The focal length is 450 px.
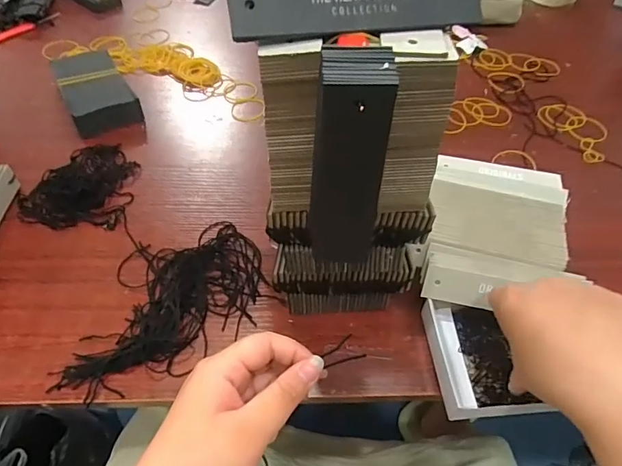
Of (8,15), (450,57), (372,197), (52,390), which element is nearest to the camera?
(450,57)

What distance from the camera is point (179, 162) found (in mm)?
533

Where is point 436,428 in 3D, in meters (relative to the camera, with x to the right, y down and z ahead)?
(0.267, 0.416, 0.958)

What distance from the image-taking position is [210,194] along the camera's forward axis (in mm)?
503

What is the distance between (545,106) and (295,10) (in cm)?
51.3

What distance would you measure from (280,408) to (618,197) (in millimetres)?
471

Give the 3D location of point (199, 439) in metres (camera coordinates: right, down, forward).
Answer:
(-0.058, 0.108, 0.236)

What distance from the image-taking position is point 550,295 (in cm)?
28.0

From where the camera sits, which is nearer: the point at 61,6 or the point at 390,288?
the point at 390,288

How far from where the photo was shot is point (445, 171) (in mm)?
451

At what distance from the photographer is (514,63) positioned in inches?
26.61

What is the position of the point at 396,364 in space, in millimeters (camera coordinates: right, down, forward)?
(72, 111, 381)

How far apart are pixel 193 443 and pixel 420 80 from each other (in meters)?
0.219

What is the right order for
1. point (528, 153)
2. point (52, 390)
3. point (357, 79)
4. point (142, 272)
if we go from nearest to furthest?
point (357, 79)
point (52, 390)
point (142, 272)
point (528, 153)

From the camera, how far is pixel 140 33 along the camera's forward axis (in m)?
0.691

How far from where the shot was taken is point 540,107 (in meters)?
0.609

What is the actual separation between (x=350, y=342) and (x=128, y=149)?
348 millimetres

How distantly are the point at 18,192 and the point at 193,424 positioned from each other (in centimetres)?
37.7

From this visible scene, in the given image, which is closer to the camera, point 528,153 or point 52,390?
point 52,390

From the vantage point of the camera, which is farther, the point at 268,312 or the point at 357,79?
the point at 268,312

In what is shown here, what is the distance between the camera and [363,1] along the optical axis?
225 mm

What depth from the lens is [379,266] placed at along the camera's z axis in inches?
13.63

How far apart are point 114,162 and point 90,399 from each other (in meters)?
0.271
